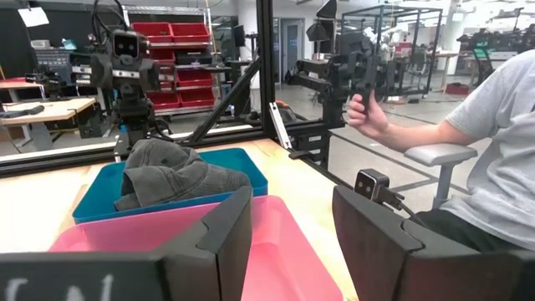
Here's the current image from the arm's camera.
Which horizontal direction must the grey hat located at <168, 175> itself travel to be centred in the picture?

right

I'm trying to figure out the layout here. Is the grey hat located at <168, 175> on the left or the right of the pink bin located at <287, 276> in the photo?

left

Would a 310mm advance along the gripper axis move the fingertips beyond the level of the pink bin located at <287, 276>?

yes

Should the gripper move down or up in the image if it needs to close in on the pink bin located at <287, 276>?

down

